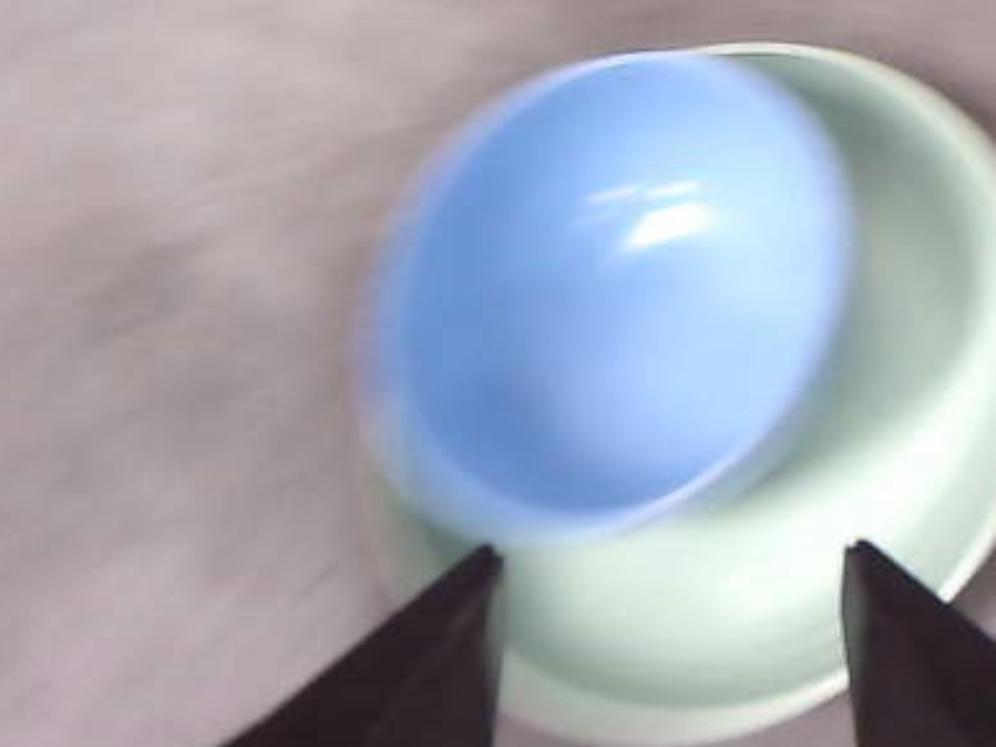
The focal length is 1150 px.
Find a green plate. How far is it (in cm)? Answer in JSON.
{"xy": [689, 627], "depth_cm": 30.8}
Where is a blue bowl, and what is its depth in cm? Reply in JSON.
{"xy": [604, 309], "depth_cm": 34.9}
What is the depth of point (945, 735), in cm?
8.8
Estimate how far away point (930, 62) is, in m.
0.345
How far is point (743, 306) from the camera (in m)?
0.332
